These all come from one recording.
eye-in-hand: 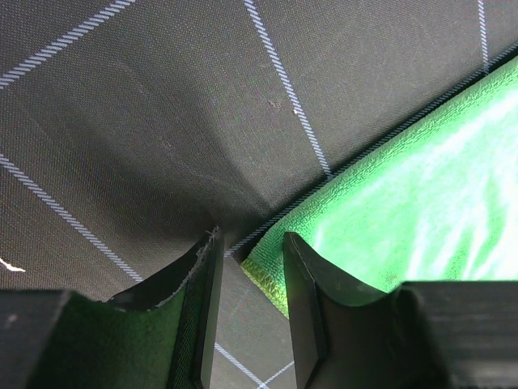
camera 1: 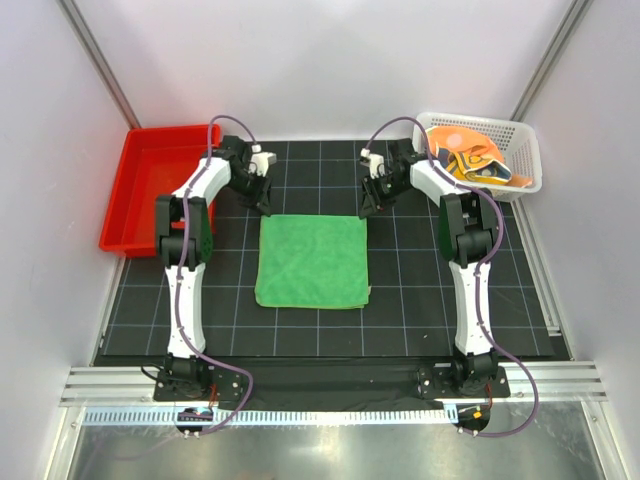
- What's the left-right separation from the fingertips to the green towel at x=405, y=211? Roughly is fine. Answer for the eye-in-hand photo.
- 9 centimeters to the right
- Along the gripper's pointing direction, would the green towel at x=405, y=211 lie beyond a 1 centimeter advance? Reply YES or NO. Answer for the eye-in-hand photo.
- YES
